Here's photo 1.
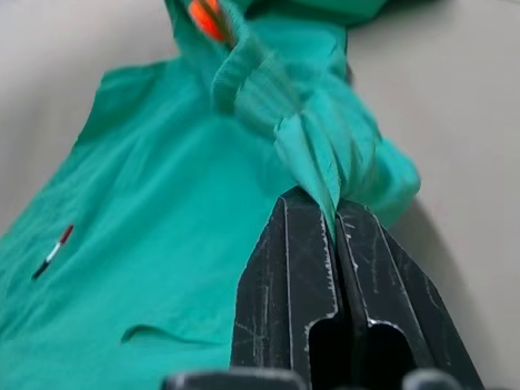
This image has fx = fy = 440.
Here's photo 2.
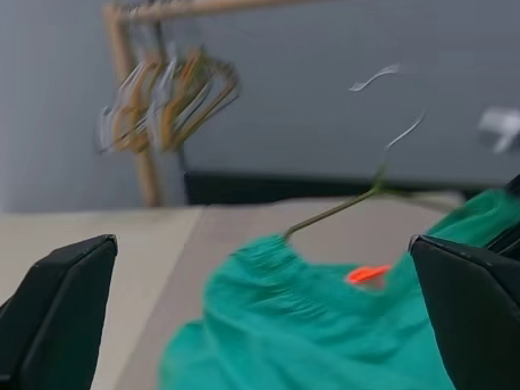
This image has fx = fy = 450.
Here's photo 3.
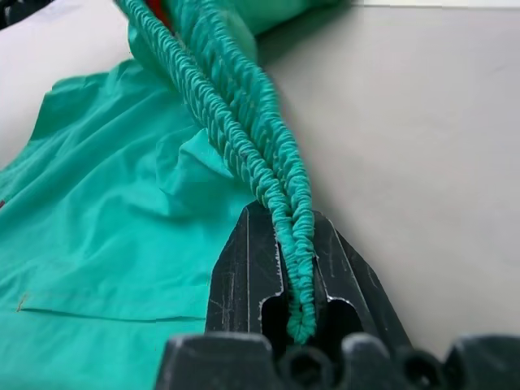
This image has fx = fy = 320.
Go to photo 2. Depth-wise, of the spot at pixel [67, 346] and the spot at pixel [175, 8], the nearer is the spot at pixel [67, 346].
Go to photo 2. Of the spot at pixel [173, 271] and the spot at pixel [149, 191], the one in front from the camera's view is the spot at pixel [173, 271].
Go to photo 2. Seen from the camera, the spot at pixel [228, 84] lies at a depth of 0.789m.
